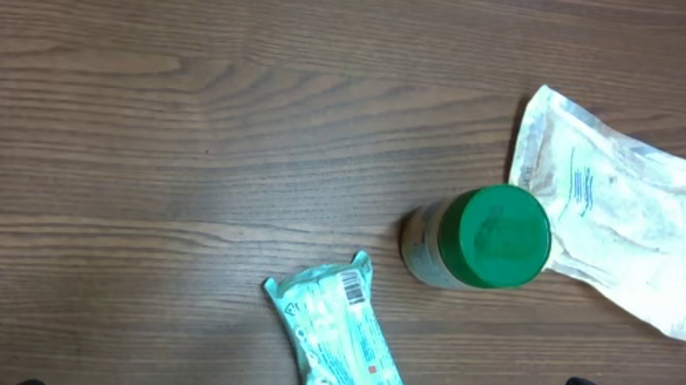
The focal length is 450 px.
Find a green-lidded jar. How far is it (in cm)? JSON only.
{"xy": [474, 239], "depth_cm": 27.3}
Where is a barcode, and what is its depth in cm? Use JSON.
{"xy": [349, 277], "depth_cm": 32.1}
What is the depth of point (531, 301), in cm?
37.2
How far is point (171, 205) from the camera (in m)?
0.32
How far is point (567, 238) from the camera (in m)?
0.36
